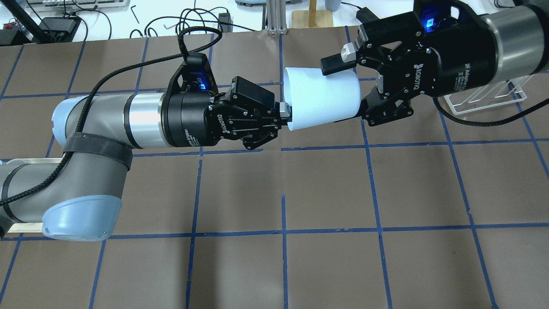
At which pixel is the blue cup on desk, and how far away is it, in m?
(332, 5), 1.181 m
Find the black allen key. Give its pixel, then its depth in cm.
(133, 12), 128.2 cm
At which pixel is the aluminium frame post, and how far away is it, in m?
(276, 9), 0.970 m
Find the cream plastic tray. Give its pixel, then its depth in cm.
(21, 227), 82.3 cm
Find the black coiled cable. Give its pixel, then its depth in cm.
(189, 14), 122.9 cm
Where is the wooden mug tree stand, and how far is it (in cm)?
(313, 17), 116.1 cm
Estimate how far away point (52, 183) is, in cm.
34.4
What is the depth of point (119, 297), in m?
0.742
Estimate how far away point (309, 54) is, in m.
1.030
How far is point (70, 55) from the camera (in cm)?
109.0
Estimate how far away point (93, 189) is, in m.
0.350
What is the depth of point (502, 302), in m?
0.695
